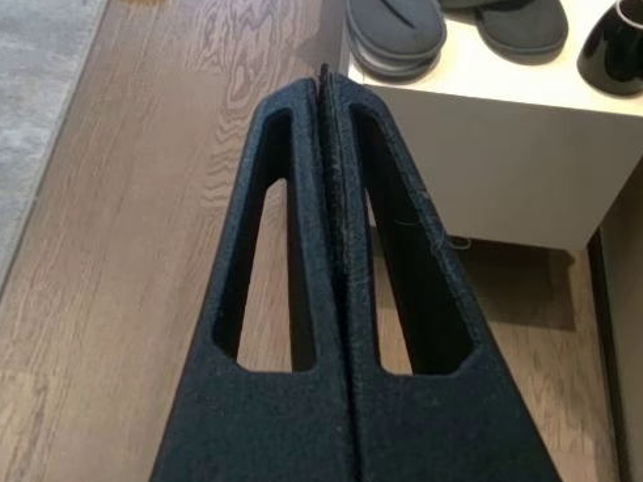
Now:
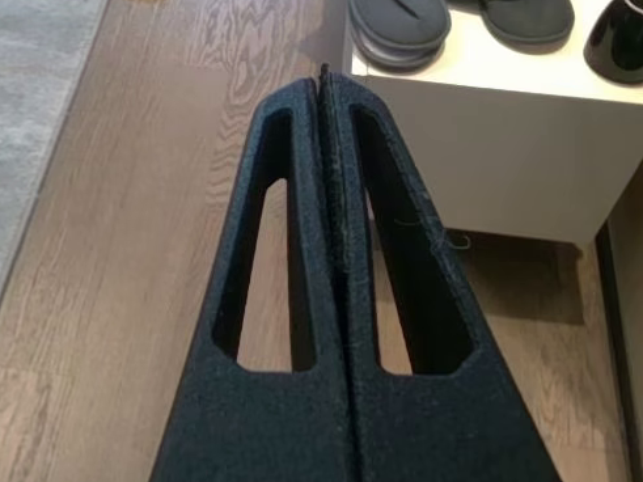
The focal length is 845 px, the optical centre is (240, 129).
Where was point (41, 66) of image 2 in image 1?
[39, 68]
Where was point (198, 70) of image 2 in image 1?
[196, 74]
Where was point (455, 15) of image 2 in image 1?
[450, 25]
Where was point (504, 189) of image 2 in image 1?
[498, 197]
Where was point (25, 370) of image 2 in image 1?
[22, 371]
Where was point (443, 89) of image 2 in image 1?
[438, 99]
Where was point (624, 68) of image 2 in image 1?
[616, 80]
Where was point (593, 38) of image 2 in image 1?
[587, 49]
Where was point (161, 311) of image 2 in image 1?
[157, 314]
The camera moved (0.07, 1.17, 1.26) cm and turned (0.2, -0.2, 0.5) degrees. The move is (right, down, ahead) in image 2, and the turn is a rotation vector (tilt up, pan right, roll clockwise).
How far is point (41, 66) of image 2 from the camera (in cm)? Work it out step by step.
Same point in image 1: (39, 68)
Lens distortion: small
Without the rotation = (39, 68) rotated by (-0.2, 0.2, -0.5) degrees = (42, 73)
Shift in y = 73 - 66 = 7 px, too small to triangulate
Depth by eye ~ 155.7 cm
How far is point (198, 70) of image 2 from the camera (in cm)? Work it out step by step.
Same point in image 1: (196, 74)
Lens distortion: small
Without the rotation = (196, 74) rotated by (-0.2, 0.2, -0.5) degrees = (199, 77)
Shift in y = 77 - 70 = 7 px, too small to triangulate
Depth by eye ~ 156.5 cm
